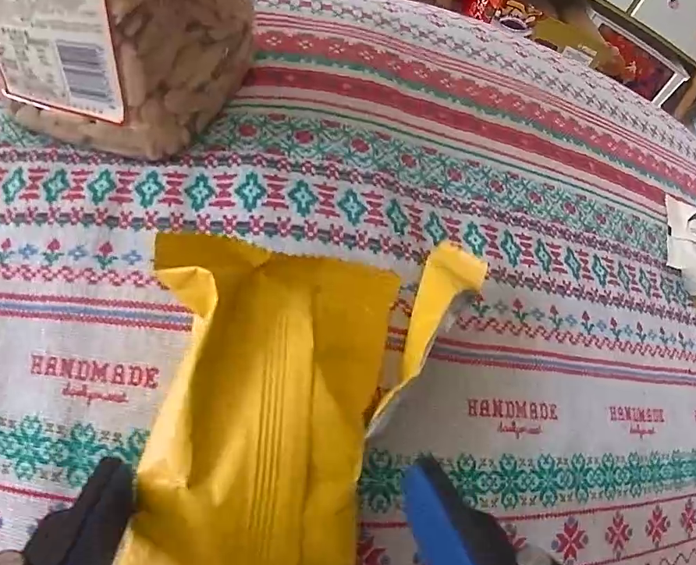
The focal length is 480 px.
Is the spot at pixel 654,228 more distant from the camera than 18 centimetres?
Yes

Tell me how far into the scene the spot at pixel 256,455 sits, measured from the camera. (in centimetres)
It's roughly 10.2 centimetres from the lens.

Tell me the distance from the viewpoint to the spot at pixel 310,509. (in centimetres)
The camera is 10.1 centimetres from the spot at pixel 310,509.

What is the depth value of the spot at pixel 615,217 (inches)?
Roughly 8.8 inches.

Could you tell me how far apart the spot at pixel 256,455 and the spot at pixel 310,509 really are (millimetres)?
About 18 millimetres, straight-line.

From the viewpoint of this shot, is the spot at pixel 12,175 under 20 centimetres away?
Yes

